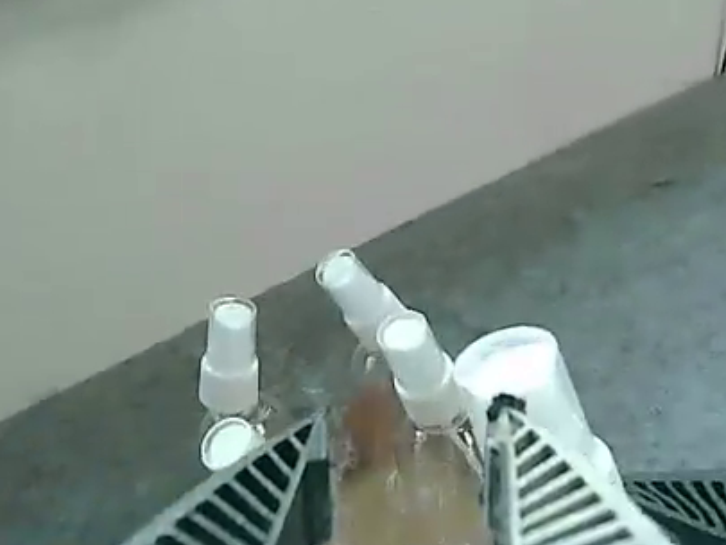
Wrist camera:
Q: How far away does point (470,303) sit from the point where this was shot? Reply in plain English.
A: The camera depth at point (470,303) is 0.476 m.
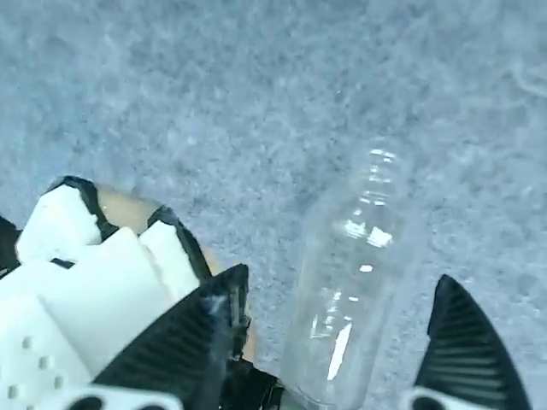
Q: How far away does the lone bottle at pixel (359,257) sit from the point where this was shot? Reply in plain English.
A: The camera depth at the lone bottle at pixel (359,257) is 0.165 m.
